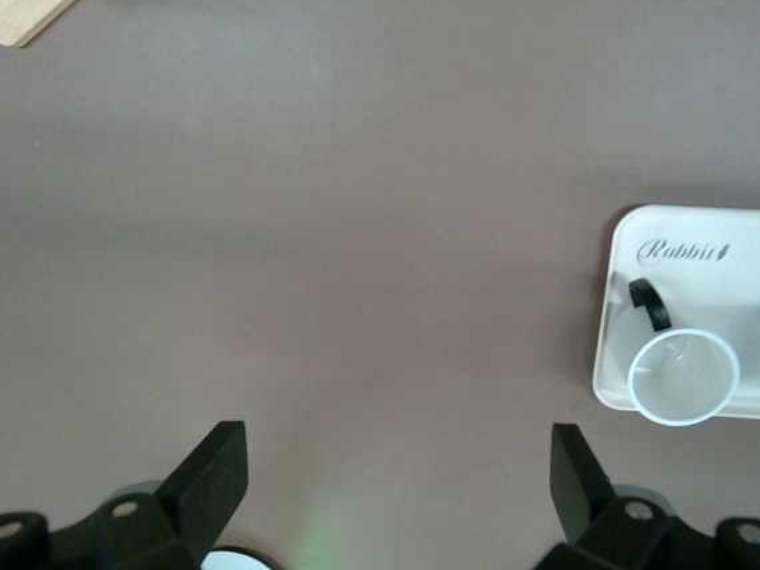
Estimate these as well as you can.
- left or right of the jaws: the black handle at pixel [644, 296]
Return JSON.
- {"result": "right"}
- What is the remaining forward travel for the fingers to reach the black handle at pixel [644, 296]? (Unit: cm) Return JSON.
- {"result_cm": 29.3}
